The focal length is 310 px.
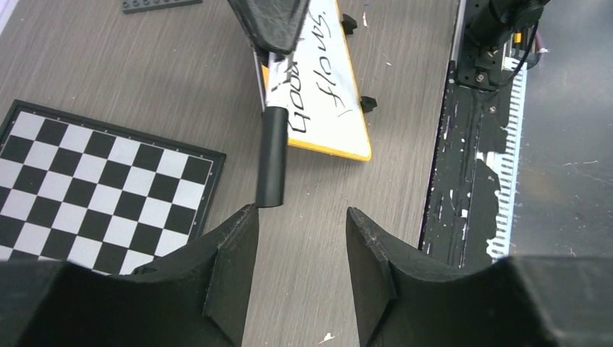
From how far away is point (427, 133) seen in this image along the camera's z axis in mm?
488

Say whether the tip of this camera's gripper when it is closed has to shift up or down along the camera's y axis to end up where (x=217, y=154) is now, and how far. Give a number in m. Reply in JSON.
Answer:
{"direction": "up", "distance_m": 0.048}

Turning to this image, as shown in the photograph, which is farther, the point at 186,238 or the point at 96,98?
the point at 96,98

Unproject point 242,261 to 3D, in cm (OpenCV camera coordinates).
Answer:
(-2.3, 3.1, 11.2)

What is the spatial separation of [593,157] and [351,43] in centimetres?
42.5

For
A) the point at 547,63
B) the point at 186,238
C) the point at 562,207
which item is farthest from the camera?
the point at 547,63

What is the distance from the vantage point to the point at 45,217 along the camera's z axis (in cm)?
41.4

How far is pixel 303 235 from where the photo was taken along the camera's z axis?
44.7cm

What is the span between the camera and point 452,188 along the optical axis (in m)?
0.470

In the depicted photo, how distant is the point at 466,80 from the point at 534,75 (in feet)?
0.406

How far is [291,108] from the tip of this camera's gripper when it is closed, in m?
0.182

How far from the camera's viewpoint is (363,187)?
1.527ft

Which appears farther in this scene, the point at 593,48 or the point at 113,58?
the point at 593,48

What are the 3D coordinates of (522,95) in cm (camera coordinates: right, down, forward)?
(35.4, -13.2, 50.7)

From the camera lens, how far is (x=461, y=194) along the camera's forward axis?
0.469 metres

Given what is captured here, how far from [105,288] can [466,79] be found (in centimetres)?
57.1

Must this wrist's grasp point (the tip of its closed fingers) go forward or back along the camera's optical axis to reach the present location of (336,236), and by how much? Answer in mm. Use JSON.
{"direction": "forward", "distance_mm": 299}

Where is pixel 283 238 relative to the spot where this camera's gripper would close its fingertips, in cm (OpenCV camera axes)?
(-3.0, 7.1, 29.5)

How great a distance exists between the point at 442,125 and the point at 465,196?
11.7 cm

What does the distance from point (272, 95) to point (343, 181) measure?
1.138 feet

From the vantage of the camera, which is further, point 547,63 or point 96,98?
point 547,63

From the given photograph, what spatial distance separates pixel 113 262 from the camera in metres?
0.406

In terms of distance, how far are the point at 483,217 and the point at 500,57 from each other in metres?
0.268

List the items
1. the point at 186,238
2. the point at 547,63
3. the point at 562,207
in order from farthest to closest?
the point at 547,63, the point at 562,207, the point at 186,238

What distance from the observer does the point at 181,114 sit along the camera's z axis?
0.473 meters

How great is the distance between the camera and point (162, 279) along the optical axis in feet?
0.201

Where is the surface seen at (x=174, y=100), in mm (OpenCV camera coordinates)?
(-202, -116, 477)
